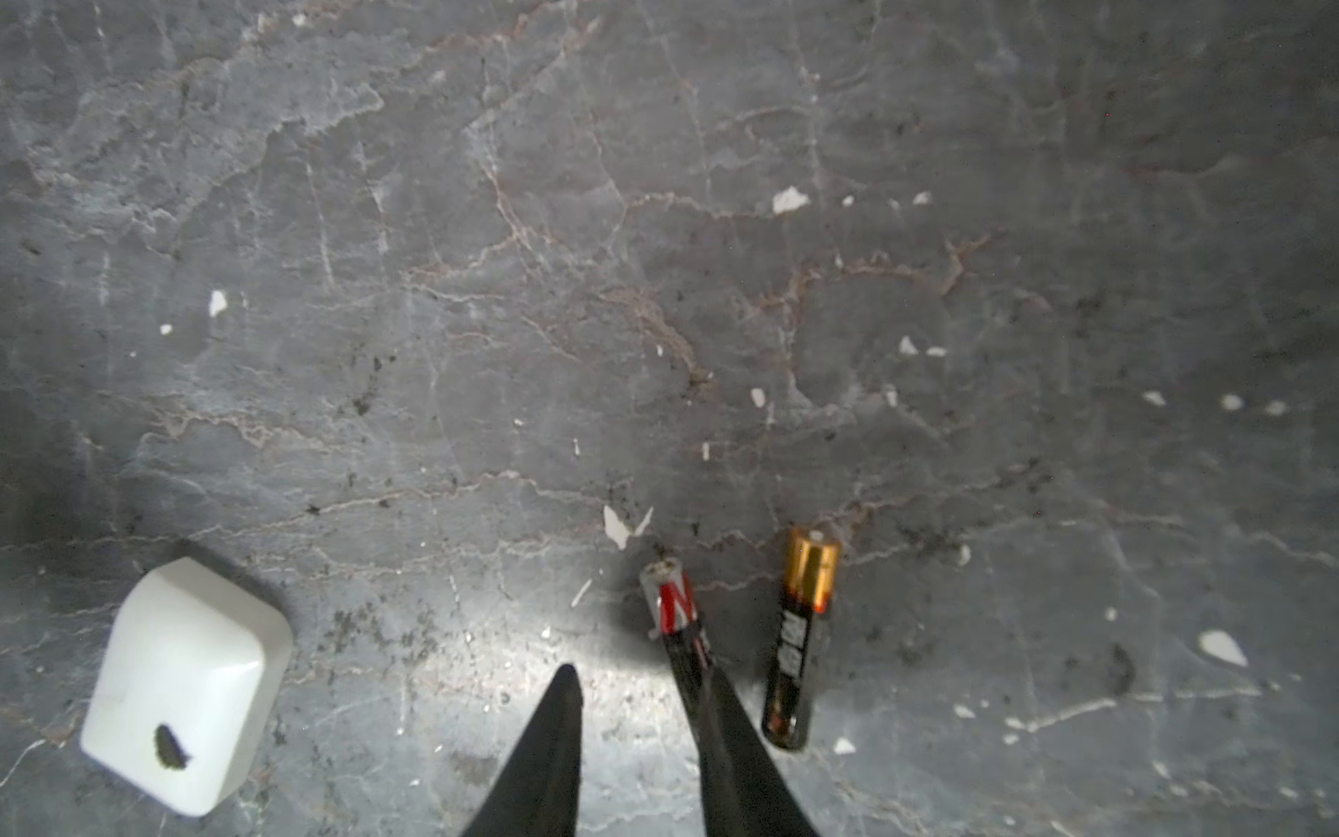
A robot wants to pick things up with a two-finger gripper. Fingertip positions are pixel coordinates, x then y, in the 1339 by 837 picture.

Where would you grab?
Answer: [[734, 587], [861, 642]]

